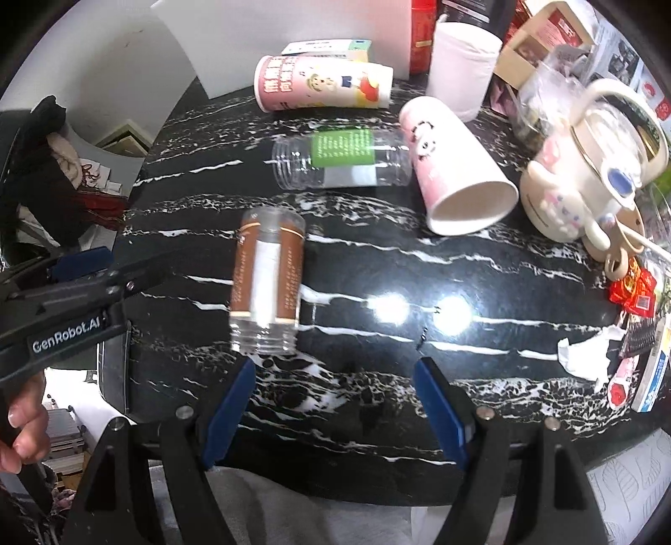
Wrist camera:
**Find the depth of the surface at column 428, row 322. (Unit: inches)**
8.9 inches

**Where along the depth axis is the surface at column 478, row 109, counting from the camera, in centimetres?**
23.7 centimetres

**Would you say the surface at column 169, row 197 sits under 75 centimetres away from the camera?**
yes

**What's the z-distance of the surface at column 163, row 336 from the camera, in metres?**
0.265 metres

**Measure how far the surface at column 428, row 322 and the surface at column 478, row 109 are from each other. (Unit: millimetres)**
288 millimetres

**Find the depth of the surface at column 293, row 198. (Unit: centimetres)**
26.8 centimetres

